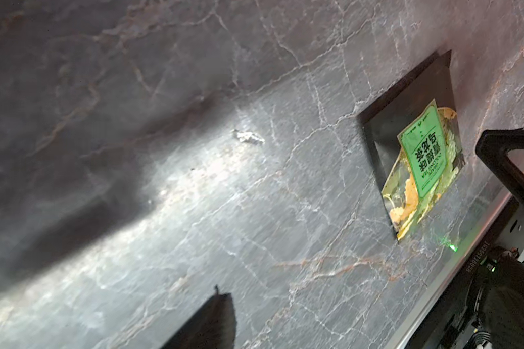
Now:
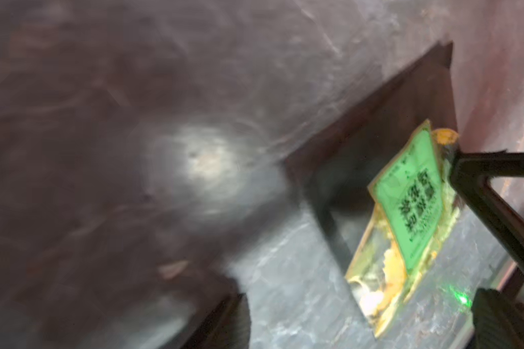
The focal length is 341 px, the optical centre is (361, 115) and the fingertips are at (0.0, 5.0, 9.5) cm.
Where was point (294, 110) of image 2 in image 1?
[314, 45]
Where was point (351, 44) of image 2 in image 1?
[349, 5]
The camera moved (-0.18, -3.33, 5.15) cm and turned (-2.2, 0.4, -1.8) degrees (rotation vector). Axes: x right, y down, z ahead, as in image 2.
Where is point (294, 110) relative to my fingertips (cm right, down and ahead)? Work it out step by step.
Same point in image 1: (314, 45)
Lens distortion: small
With the camera's turn undone = (314, 45) rotated by (2.2, -0.4, 1.8) degrees = (314, 30)
Shift in y = 30 − 110 = -80 px
Pixels from centre = 30 − 115 = -85 px
Depth = (focal length × move down − pixels from centre × move ahead) / shift = (341 × (-3.33) − (-85) × 5.15) / (-80) = (-1135.53 − (-437.75)) / (-80) = -697.78 / (-80) = 8.7 cm
Right of the camera = (x − centre x) × depth / focal length = (294 − 361) × 8.7 / 341 = -1.7 cm
Down from the camera = (y − centre y) × depth / focal length = (110 − 115) × 8.7 / 341 = -0.1 cm
From the fingertips = (right, down, depth) − fingertips = (-1.7, -0.1, 8.7) − (0.0, 5.0, 9.5) = (-1.7, -5.1, -0.8) cm
Between the fingers? no
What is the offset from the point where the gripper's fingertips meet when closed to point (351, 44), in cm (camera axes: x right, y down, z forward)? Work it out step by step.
Same point in image 1: (349, 5)
Lens distortion: small, but non-square pixels can throw off triangulation
Estimated depth ≈ 10.1 cm
Right of the camera = (x − centre x) × depth / focal length = (351 − 361) × 10.1 / 341 = -0.3 cm
Down from the camera = (y − centre y) × depth / focal length = (44 − 115) × 10.1 / 341 = -2.1 cm
From the fingertips = (right, down, depth) − fingertips = (-0.3, -2.1, 10.1) − (0.0, 5.0, 9.5) = (-0.3, -7.1, 0.6) cm
Between the fingers? no
